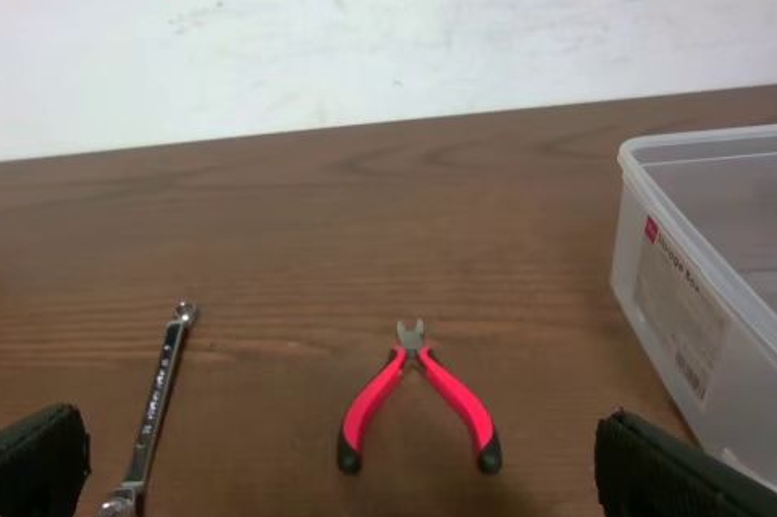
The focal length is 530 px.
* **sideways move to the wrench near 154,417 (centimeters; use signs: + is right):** -11
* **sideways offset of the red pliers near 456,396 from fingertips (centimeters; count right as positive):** 6
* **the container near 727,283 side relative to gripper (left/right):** right
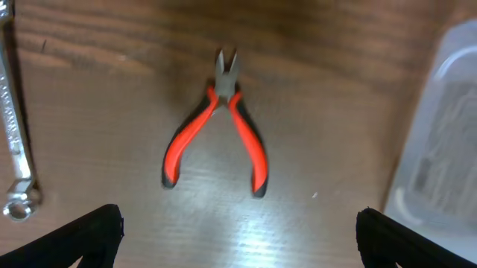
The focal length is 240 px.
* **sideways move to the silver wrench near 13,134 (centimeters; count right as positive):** -17
